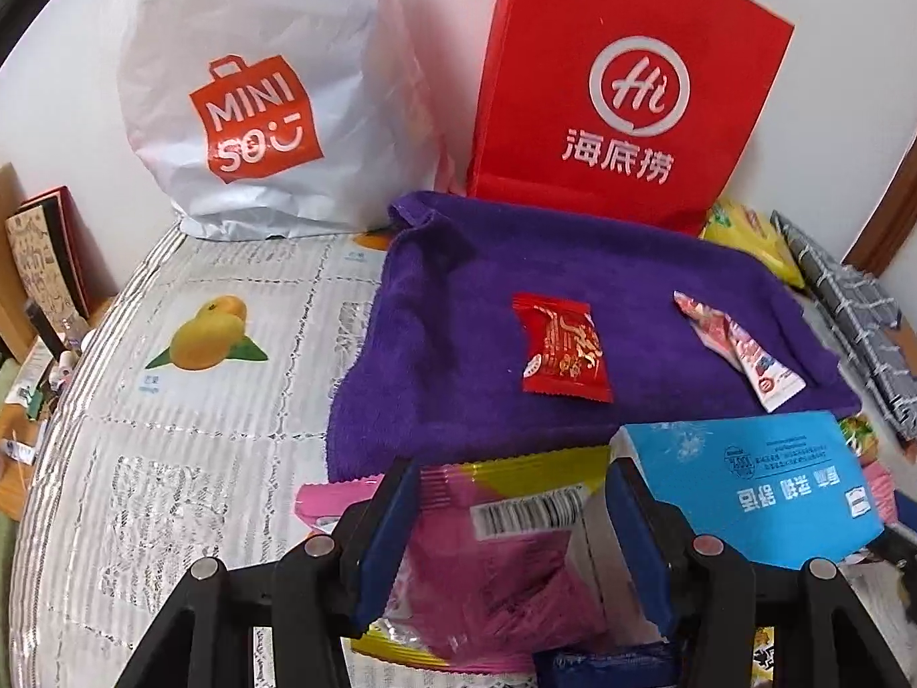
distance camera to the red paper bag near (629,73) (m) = 0.245
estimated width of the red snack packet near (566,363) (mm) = 43
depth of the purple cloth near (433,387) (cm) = 18.0
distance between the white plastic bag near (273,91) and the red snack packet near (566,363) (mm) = 254
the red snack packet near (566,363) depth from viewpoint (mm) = 221
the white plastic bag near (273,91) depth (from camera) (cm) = 18.7
